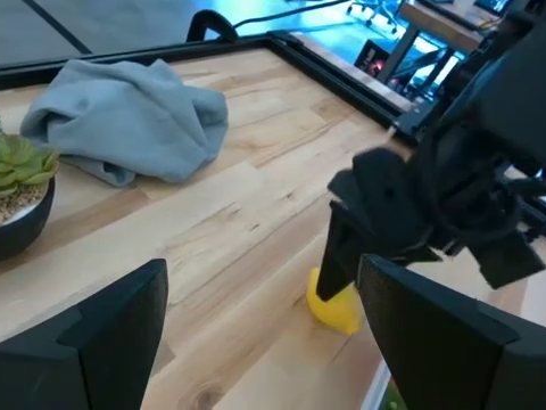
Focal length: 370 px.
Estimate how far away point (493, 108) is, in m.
0.181
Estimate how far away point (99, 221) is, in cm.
33.9
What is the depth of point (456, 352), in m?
0.065
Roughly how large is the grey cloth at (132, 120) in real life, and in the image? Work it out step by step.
Real size ≈ 19.9 cm
Endpoints: (54, 81), (211, 160)
Size in pixels = sqrt((211 - 54)^2 + (160 - 81)^2) = 176 px
